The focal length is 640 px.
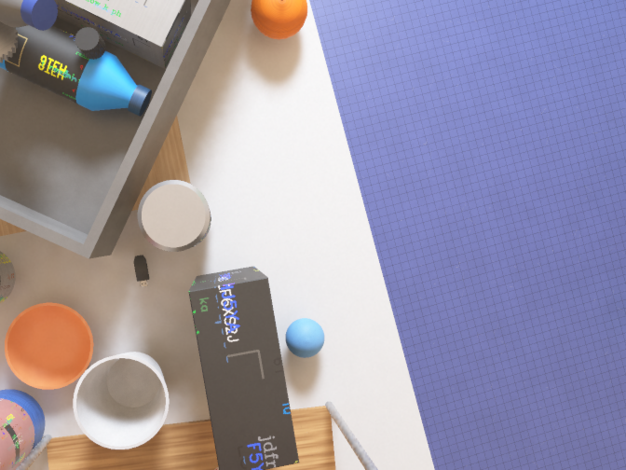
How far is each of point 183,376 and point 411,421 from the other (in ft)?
0.865

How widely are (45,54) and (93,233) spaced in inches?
7.62

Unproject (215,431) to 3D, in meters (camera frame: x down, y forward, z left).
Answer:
(0.156, 0.503, 0.078)

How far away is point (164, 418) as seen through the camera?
0.601 metres

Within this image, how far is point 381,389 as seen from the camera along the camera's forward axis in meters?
0.728

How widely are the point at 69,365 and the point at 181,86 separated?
319 millimetres

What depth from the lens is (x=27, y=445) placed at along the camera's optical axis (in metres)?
0.609

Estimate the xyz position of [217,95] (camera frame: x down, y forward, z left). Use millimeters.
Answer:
(-155, 701, 106)

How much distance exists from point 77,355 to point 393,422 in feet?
1.178

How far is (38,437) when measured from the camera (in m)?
0.651

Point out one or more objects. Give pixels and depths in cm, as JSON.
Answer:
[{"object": "box", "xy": [243, 370], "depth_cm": 50.6}, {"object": "cup", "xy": [121, 400], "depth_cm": 68.1}, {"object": "bottle", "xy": [74, 72], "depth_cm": 61.7}, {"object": "bowl", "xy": [48, 346], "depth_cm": 66.9}]

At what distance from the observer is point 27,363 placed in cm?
66.0

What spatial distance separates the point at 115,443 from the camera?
0.600 m

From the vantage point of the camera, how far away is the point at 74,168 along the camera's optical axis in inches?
26.57

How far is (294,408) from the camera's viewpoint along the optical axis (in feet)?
2.339
